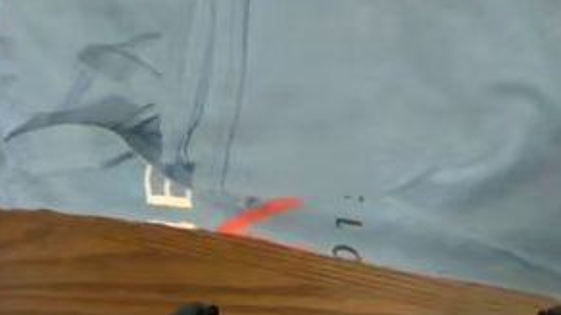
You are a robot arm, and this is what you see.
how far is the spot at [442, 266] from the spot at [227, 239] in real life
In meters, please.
0.119
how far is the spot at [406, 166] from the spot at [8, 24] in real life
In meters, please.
0.265
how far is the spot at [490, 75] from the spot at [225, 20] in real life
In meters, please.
0.141
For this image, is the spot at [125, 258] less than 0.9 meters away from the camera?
yes
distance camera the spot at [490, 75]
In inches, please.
10.5
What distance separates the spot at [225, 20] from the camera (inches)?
13.0
